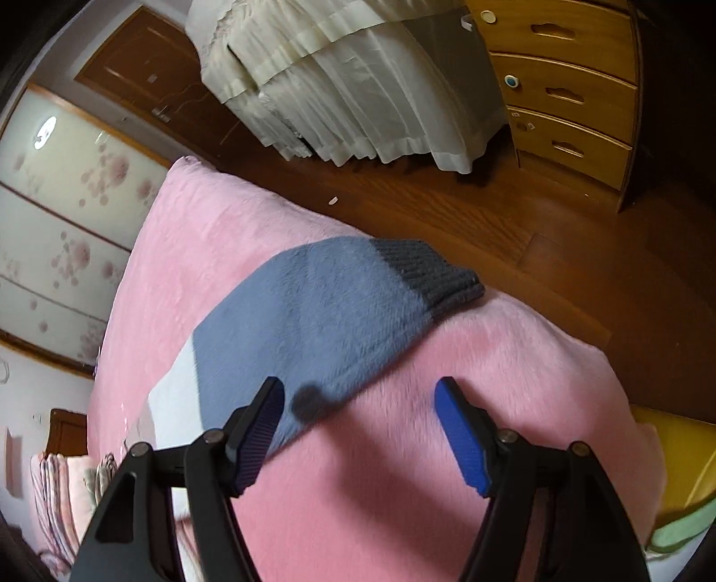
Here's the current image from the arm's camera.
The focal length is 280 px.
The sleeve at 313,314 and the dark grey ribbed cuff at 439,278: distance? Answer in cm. 7.2 centimetres.
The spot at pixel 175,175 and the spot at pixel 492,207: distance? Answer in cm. 107.9 centimetres.
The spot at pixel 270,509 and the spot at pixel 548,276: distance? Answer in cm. 70.5 centimetres.
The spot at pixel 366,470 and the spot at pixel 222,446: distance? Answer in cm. 6.4 centimetres.
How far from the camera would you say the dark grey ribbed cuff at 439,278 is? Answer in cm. 14.4 centimetres.
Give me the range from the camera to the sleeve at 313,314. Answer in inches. 5.9 inches.
